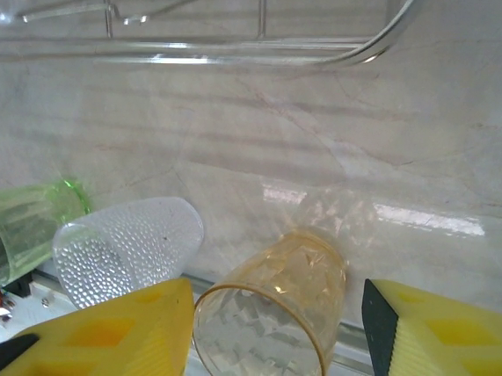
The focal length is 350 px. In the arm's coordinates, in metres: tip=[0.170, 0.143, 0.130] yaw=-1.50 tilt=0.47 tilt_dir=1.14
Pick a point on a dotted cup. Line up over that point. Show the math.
Dotted cup: at (128, 249)
Where the gripper would land: (362, 179)
Gap right in the picture ≈ -0.120 m
Gap up in the picture ≈ -0.037 m
Picture right, in the arm's axes = (cos(yaw), sin(yaw)) = (cos(-1.50), sin(-1.50)) = (0.071, -0.997)
Picture up, in the arm's axes = (-sin(yaw), cos(yaw)) = (0.997, 0.071)
Move = gap right × picture right + gap up × picture up = -0.120 × (0.071, -0.997) + (-0.037) × (0.997, 0.071) = (-0.045, 0.117) m
Target = tip + move = (0.170, 0.143) + (-0.045, 0.117) = (0.125, 0.260) m
Distance to move = √((-0.045)² + 0.117²) = 0.125 m
Lined up before moving (within 0.02 m)? 0.125 ≥ 0.02, so no
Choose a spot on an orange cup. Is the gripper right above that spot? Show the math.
Orange cup: at (272, 314)
Where the gripper would land: (362, 179)
Gap right in the picture ≈ -0.035 m
Gap up in the picture ≈ -0.064 m
Picture right, in the arm's axes = (cos(yaw), sin(yaw)) = (cos(-1.50), sin(-1.50)) = (0.071, -0.997)
Picture up, in the arm's axes = (-sin(yaw), cos(yaw)) = (0.997, 0.071)
Move = gap right × picture right + gap up × picture up = -0.035 × (0.071, -0.997) + (-0.064) × (0.997, 0.071) = (-0.066, 0.030) m
Target = tip + move = (0.170, 0.143) + (-0.066, 0.030) = (0.104, 0.173) m
Distance to move = √((-0.066)² + 0.030²) = 0.072 m
Lined up (within 0.02 m)? 0.072 ≥ 0.02, so no
